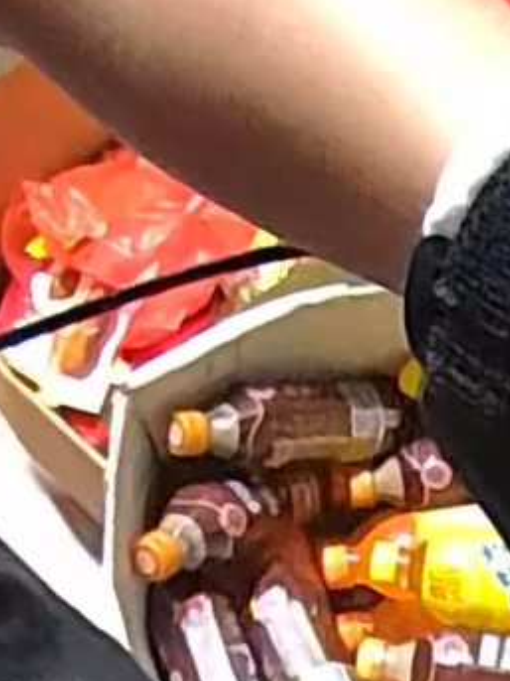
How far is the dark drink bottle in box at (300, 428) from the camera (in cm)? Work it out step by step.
Edge pixels: (164, 436), (408, 415)
Real span ≈ 17.4 cm
Span in the image = √((408 − 164)² + (436 − 415)²) = 245 px
Focal length ≈ 1250 px
Depth = focal length × real span / span in the image = 1250 × 17.4 / 245 = 88.8 cm
